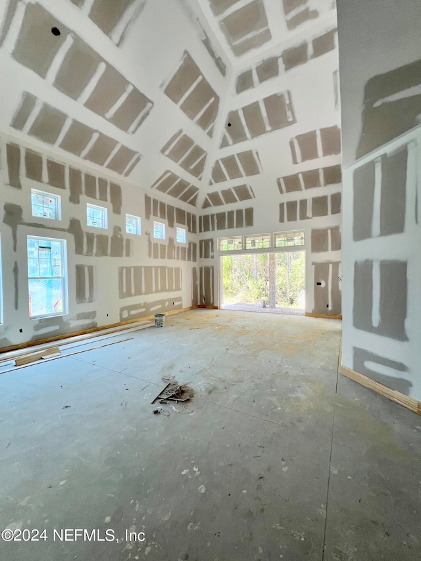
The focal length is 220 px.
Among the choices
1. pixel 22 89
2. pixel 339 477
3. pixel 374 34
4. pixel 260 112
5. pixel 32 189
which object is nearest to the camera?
pixel 339 477

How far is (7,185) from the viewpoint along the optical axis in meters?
3.97

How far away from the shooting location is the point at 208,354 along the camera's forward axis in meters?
3.79

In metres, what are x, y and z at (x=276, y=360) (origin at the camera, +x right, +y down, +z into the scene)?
(1.03, 1.25, 3.47)

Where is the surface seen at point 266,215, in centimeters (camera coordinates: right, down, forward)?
(196, -227, 775)

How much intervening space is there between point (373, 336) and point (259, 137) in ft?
19.5

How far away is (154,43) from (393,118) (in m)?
4.17

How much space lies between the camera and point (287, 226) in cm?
743

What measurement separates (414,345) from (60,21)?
611cm

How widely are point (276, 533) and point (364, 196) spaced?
10.3 ft

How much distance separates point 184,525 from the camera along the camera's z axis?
46.4 inches

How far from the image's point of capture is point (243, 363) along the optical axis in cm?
336

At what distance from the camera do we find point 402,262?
7.47 ft

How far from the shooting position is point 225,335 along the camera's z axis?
4996 mm

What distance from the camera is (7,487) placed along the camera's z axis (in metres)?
1.43

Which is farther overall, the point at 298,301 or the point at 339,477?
the point at 298,301

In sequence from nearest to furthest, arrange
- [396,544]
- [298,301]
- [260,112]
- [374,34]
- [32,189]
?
[396,544], [374,34], [32,189], [260,112], [298,301]

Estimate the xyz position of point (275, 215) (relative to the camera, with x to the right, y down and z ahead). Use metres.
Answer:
(2.24, -2.23, 7.60)

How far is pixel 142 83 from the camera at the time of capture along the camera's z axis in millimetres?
4348

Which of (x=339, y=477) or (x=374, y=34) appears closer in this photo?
(x=339, y=477)

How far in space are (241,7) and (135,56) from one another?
2051mm

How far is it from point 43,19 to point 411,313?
5.97 metres

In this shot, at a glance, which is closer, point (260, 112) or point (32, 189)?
point (32, 189)
